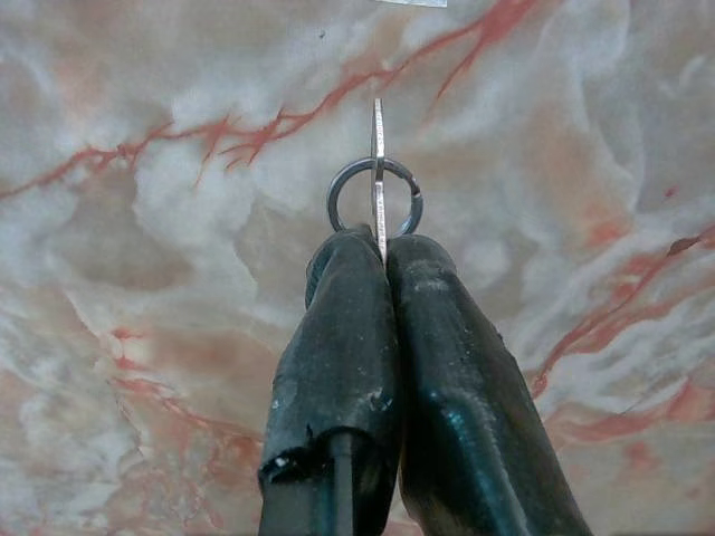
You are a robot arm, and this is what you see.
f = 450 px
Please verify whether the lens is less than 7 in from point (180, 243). no
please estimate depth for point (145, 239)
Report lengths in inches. 9.2 in
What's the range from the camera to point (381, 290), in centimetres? 6.9 cm
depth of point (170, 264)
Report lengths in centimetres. 24.1 cm
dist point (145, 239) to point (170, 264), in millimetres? 18 mm
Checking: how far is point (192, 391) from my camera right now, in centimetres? 29.1 cm
